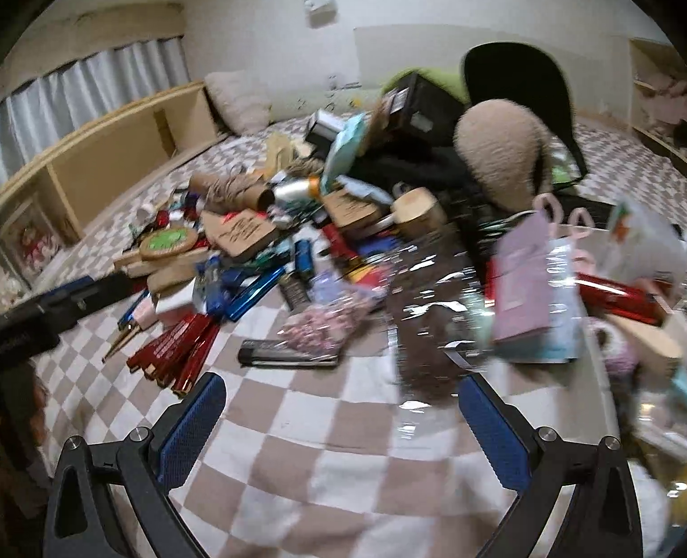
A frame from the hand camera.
Taking pixel (132, 304) as the reference, pixel (117, 206) is farther away by 29cm.
Comparing pixel (157, 425) and pixel (273, 480), the smaller distance from the camera belongs to pixel (157, 425).
In this image, the depth of pixel (379, 486) is roughly 12cm.
